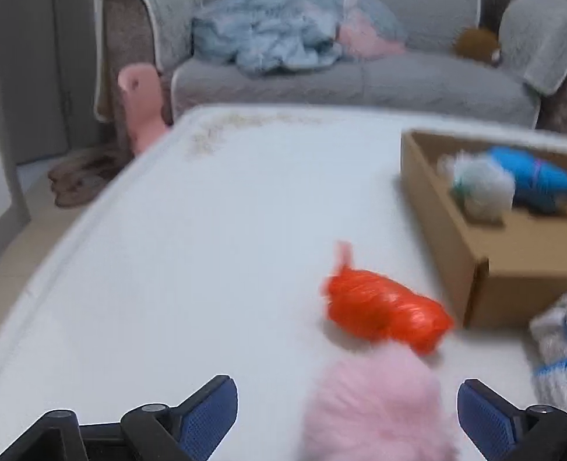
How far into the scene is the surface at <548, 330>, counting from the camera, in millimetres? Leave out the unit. 211
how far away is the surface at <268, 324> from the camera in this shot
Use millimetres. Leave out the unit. 261
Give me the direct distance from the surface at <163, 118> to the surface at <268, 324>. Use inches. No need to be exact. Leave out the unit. 47
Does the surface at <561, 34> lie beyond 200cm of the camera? No
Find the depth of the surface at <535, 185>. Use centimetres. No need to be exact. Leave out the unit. 35
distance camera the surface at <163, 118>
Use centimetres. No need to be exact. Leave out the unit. 131
